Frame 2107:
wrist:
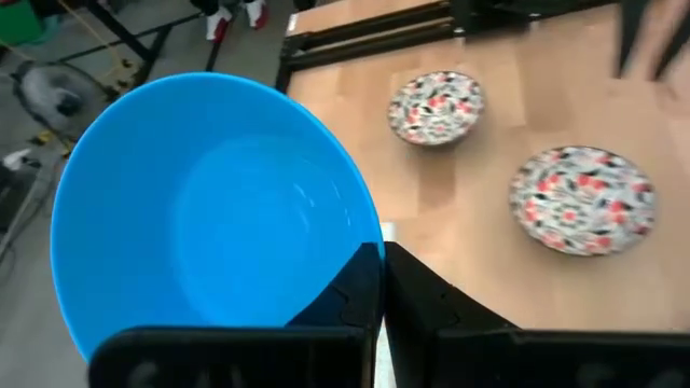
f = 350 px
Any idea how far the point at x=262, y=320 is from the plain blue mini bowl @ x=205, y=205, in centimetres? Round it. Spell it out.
Five centimetres
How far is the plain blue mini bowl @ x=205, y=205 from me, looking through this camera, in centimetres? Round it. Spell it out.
Fifteen centimetres
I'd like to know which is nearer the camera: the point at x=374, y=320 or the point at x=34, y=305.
The point at x=374, y=320
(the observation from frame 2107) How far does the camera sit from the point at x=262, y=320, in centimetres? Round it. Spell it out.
Fifteen centimetres
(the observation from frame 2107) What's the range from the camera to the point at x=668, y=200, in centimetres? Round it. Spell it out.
Thirty-six centimetres
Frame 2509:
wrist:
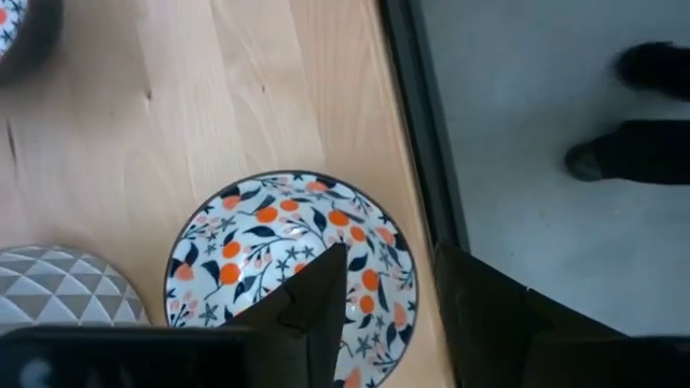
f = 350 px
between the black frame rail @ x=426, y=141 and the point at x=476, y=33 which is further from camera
The point at x=476, y=33
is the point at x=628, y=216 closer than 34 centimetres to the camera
No
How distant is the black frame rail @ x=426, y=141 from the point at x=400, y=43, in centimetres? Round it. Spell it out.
Six centimetres
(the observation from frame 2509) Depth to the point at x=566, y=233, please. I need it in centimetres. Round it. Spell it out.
Eighty centimetres
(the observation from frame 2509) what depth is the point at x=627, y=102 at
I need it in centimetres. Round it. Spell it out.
Seventy-eight centimetres
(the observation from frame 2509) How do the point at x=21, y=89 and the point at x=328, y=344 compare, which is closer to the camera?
The point at x=328, y=344
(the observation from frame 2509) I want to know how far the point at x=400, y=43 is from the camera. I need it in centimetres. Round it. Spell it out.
Twenty-two centimetres
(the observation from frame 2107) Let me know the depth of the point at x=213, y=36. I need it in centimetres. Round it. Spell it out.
Two hundred twenty-eight centimetres
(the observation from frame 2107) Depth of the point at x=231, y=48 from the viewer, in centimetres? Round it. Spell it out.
Two hundred twenty-five centimetres
